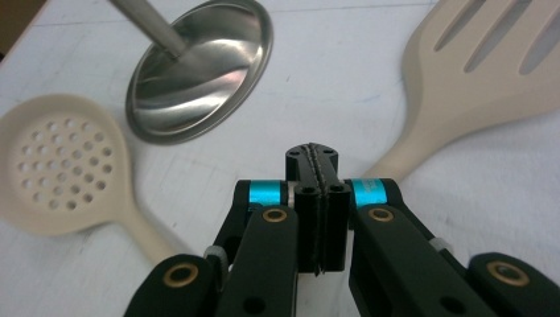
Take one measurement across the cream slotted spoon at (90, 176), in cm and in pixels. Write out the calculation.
Real size ~ 8.6 cm
Endpoints: (77, 229), (106, 113)
Size in the image = sqrt((106 - 77)**2 + (229 - 113)**2) = 120 px
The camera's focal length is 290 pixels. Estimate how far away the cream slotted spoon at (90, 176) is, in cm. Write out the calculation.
Distance from the camera = focal length * real size / size in the image = 290 * 8.6 / 120 = 20.8 cm
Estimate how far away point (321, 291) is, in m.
0.13
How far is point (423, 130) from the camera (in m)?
0.14
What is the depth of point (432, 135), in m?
0.14
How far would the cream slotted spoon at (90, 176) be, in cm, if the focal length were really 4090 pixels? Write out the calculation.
Distance from the camera = focal length * real size / size in the image = 4090 * 8.6 / 120 = 293.1 cm
